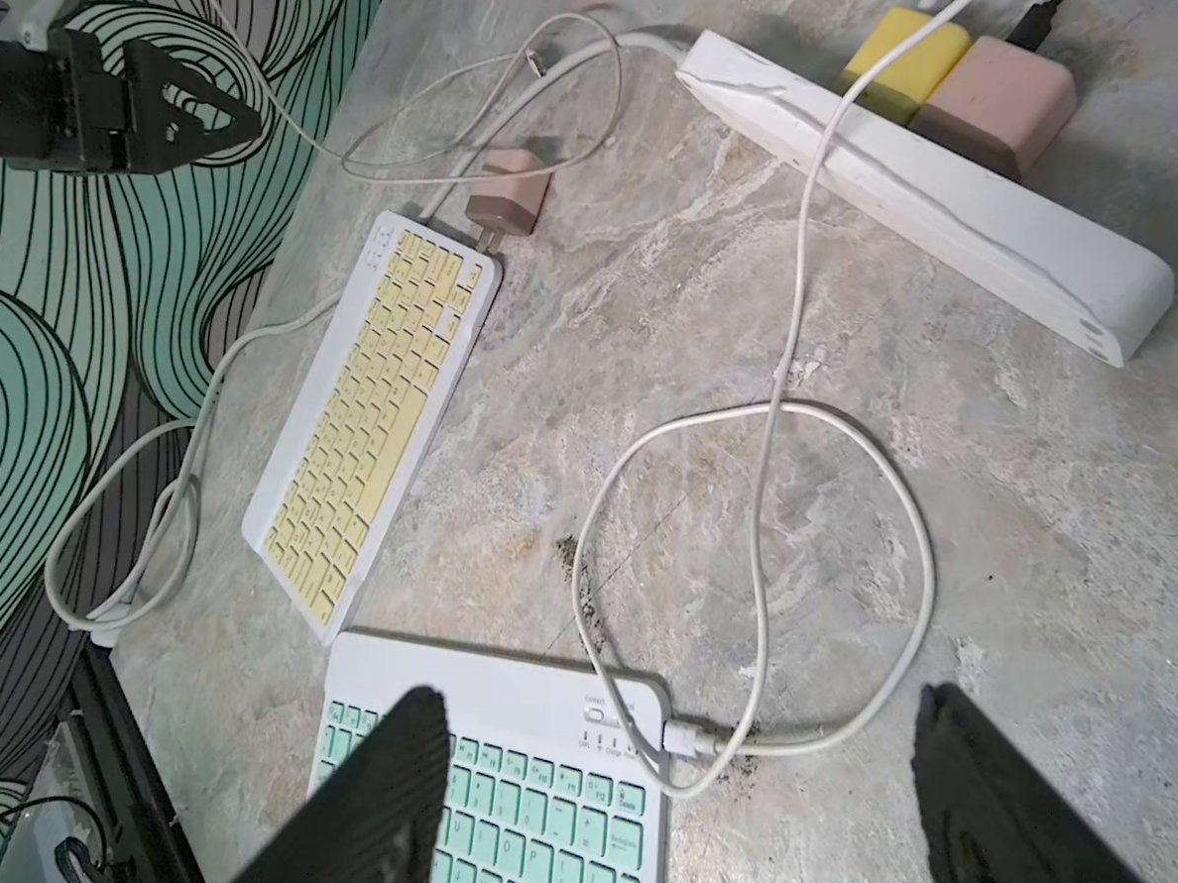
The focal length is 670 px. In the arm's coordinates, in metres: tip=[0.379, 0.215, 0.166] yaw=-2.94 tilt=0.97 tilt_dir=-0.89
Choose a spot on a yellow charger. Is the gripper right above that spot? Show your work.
Yellow charger: pixel (913, 66)
Where the gripper would land: (948, 660)
Error right in the picture ≈ 0.019 m (measured parallel to the ground, though from here the point appears left of the landing spot)
Error up in the picture ≈ 0.203 m
Picture right, in the arm's axes = (cos(yaw), sin(yaw)) = (cos(-2.94), sin(-2.94)) = (-0.980, -0.200)
Picture up, in the arm's axes = (-sin(yaw), cos(yaw)) = (0.200, -0.980)
Move = error right · picture right + error up · picture up = 0.019 · (-0.980, -0.200) + 0.203 · (0.200, -0.980) = (0.022, -0.203) m
Target = tip + move = (0.379, 0.215) + (0.022, -0.203) = (0.401, 0.012) m
Distance to move = √(0.022² + (-0.203)²) = 0.204 m
Lined up (within 0.02 m)? 0.204 ≥ 0.02, so no
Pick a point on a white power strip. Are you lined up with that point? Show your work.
White power strip: pixel (984, 217)
Where the gripper would land: (948, 660)
Error right in the picture ≈ 0.037 m
Error up in the picture ≈ 0.125 m
Picture right, in the arm's axes = (cos(yaw), sin(yaw)) = (cos(-2.94), sin(-2.94)) = (-0.980, -0.200)
Picture up, in the arm's axes = (-sin(yaw), cos(yaw)) = (0.200, -0.980)
Move = error right · picture right + error up · picture up = 0.037 · (-0.980, -0.200) + 0.125 · (0.200, -0.980) = (-0.011, -0.130) m
Target = tip + move = (0.379, 0.215) + (-0.011, -0.130) = (0.368, 0.085) m
Distance to move = √((-0.011)² + (-0.130)²) = 0.130 m
Lined up (within 0.02 m)? 0.130 ≥ 0.02, so no
